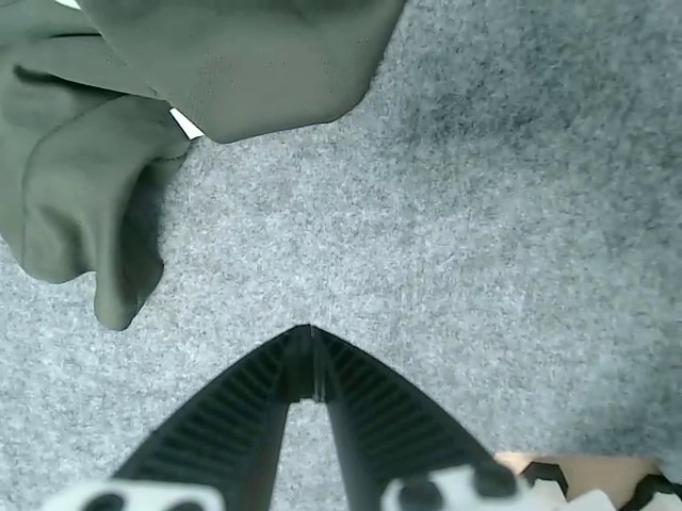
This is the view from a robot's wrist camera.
Query: Need to know the nearer one: the olive shirt at (x=161, y=96) or the spot at (x=581, y=294).
Result: The olive shirt at (x=161, y=96) sits closer.
Query: Find the distance between the spot at (x=244, y=375) and the camera.
Result: It's about 110 mm away.
Query: The spot at (x=645, y=40) is less than 80 mm from camera, true?
Result: no
Query: Need to know if the spot at (x=582, y=96) is further from the camera than the spot at (x=126, y=372).
Result: no
Query: How far are the spot at (x=393, y=55) and the olive shirt at (x=161, y=96) from each other?
Result: Best guess: 89 mm.
